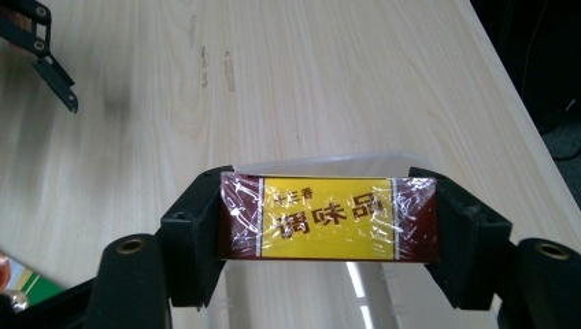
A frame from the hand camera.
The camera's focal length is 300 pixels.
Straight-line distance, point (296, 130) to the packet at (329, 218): 20.3 cm.
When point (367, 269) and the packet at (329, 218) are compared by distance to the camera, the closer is the packet at (329, 218).
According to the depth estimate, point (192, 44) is 30.3 cm from the camera.
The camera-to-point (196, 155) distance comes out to 25.7 cm.
